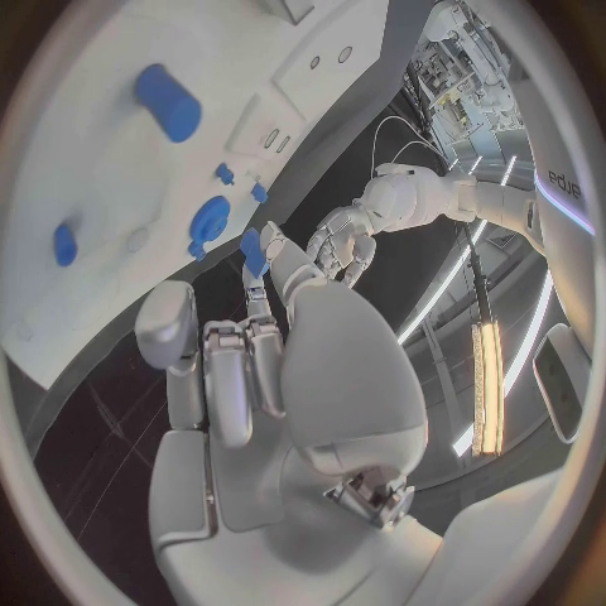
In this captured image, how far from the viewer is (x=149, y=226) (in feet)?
0.38

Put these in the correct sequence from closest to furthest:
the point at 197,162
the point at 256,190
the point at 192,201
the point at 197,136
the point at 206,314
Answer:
the point at 197,136 → the point at 197,162 → the point at 192,201 → the point at 256,190 → the point at 206,314

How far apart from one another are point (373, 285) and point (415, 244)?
417 millimetres

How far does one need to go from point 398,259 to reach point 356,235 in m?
1.02

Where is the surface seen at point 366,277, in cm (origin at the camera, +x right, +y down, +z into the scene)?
(46.7, -13.9, 108.1)

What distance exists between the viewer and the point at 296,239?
3.089 ft

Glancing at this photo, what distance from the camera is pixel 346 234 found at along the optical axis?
0.25m

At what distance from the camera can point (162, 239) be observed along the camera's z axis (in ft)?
0.47

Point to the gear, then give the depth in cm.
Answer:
(208, 221), 18.2 cm

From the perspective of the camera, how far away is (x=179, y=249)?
0.19 metres

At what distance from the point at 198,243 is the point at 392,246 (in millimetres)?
1162

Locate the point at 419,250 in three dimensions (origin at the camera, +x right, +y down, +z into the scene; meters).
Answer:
(0.896, -0.307, 1.033)

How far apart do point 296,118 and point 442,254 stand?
4.767 feet

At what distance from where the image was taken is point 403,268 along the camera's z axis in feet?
3.51

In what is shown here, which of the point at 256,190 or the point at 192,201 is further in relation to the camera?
the point at 256,190

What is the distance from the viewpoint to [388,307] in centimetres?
114.5

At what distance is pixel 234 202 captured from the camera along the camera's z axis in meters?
0.23

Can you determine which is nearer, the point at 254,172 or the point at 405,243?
the point at 254,172
